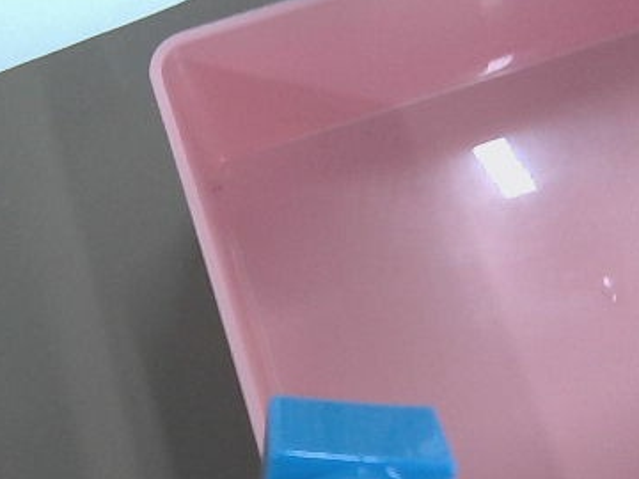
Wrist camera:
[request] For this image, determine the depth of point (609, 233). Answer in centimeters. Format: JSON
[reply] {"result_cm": 37.5}
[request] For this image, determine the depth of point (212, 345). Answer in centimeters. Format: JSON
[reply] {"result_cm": 36.2}
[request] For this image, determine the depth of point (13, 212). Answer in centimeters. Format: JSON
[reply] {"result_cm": 37.9}
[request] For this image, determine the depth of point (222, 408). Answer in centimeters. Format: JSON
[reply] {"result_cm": 35.5}
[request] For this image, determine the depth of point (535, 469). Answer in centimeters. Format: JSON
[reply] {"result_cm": 34.7}
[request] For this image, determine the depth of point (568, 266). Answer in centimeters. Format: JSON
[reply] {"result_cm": 37.1}
